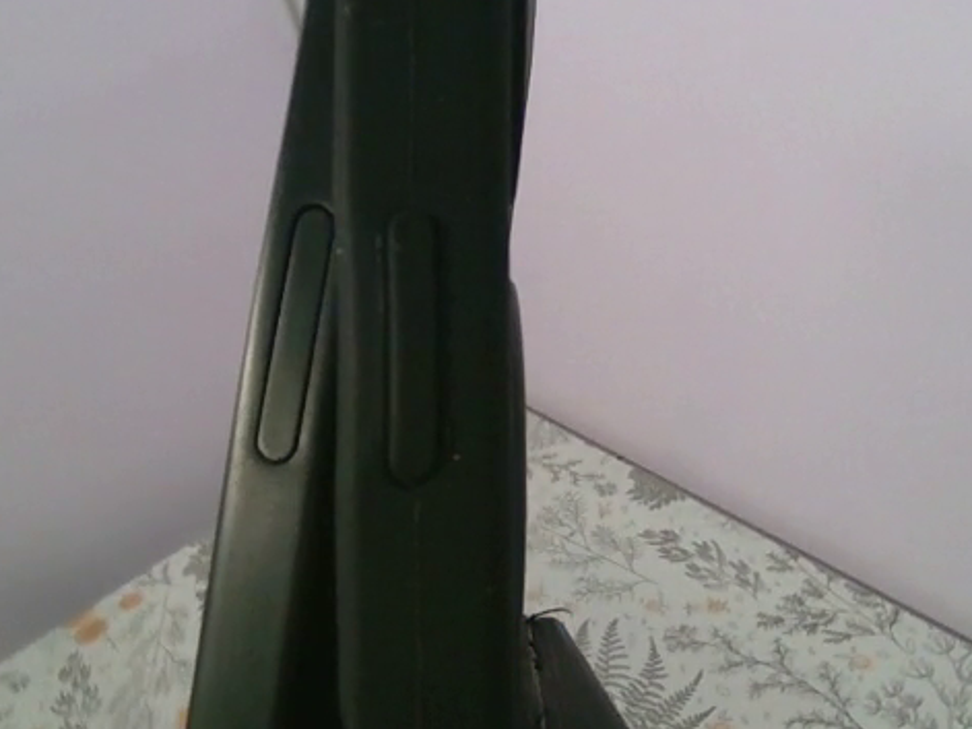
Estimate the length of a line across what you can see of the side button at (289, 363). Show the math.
Actual size ≈ 1.9 cm
Edge pixels: (272, 463), (318, 209)
Size in pixels = sqrt((318 - 272)^2 + (463 - 209)^2) = 258 px
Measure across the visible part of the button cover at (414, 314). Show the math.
Actual size ≈ 1.7 cm
Edge pixels: (414, 217), (414, 482)
Size in pixels = 482 - 217 = 265 px
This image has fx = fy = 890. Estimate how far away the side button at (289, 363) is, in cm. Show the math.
Depth = focal length * actual size / size in pixels = 890 * 1.9 / 258 = 6.6 cm
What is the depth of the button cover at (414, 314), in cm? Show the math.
Depth = focal length * actual size / size in pixels = 890 * 1.7 / 265 = 5.7 cm
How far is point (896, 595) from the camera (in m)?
0.558
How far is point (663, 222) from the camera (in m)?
0.560
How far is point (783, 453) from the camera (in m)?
0.579
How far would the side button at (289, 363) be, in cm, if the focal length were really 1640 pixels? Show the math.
Depth = focal length * actual size / size in pixels = 1640 * 1.9 / 258 = 12.1 cm
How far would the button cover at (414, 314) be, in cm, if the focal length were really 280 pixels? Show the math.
Depth = focal length * actual size / size in pixels = 280 * 1.7 / 265 = 1.8 cm
